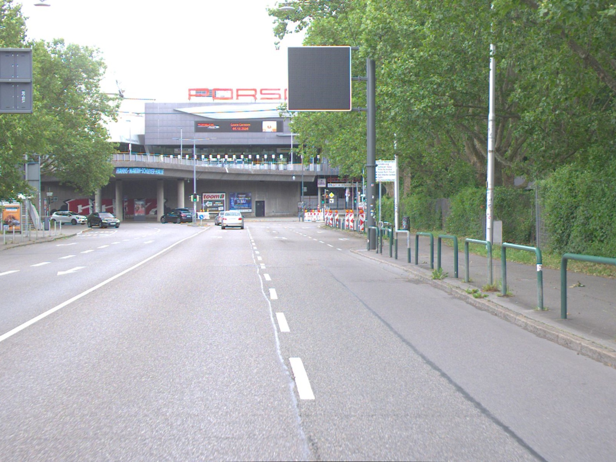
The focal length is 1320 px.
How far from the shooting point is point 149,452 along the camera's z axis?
843 centimetres

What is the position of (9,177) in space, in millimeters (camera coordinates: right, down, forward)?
(-15764, -2804, 69820)

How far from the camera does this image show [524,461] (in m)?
8.15

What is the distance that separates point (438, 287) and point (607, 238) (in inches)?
268

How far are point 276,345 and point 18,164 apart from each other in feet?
184

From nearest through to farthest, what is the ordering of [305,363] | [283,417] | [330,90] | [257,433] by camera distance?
[257,433] < [283,417] < [305,363] < [330,90]

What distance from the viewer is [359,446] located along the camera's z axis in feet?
28.8

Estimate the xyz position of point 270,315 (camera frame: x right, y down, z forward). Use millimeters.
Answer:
(-542, 1234, 19313)

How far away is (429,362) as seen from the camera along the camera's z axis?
1360 centimetres

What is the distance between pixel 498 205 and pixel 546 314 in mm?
34549

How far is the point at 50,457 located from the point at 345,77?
41.6m

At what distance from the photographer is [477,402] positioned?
1090 centimetres

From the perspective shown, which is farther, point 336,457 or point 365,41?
point 365,41

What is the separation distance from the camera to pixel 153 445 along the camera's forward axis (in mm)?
8675

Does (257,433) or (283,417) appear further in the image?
(283,417)

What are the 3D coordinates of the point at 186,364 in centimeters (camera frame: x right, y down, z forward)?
(-122, 133, 1319)

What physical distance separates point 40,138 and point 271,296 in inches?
1942

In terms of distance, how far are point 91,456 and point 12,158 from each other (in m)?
62.1

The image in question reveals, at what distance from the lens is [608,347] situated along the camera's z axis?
561 inches

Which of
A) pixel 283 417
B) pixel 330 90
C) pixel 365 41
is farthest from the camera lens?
pixel 365 41

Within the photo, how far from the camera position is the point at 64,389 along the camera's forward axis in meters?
11.4

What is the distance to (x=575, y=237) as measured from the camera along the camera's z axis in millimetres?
35130

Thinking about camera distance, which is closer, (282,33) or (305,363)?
(305,363)
